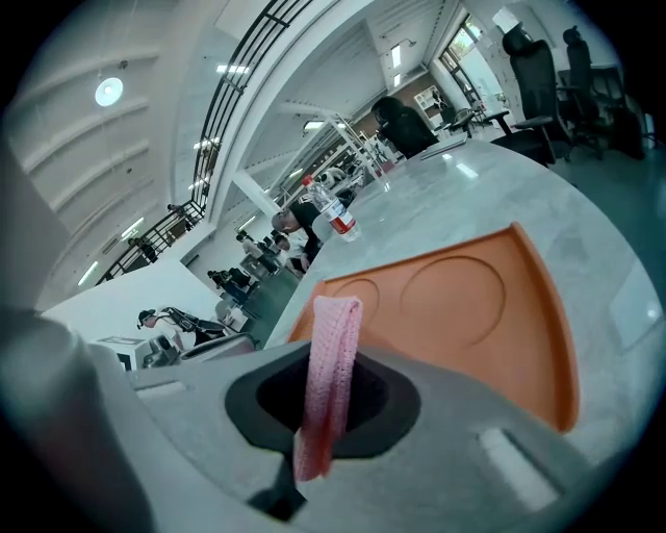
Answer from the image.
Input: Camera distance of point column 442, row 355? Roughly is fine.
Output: around 8cm
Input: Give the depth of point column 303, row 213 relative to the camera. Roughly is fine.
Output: around 113cm
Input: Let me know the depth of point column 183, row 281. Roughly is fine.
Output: around 231cm
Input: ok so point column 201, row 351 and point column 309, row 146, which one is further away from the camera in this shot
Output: point column 309, row 146
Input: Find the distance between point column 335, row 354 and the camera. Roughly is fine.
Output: around 7cm
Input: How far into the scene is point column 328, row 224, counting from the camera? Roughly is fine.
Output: around 91cm
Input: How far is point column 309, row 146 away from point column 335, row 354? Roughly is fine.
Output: around 297cm
